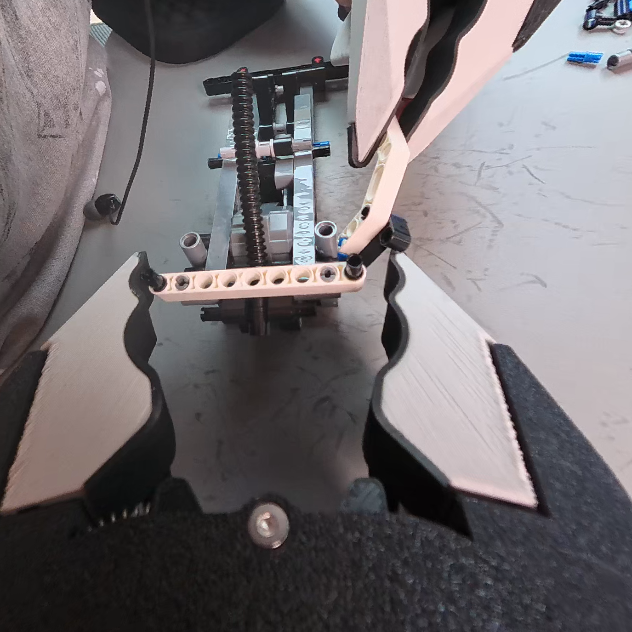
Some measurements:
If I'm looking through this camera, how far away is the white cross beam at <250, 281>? 12.0 centimeters
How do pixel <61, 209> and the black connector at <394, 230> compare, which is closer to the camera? the black connector at <394, 230>
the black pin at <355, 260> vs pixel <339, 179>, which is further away pixel <339, 179>
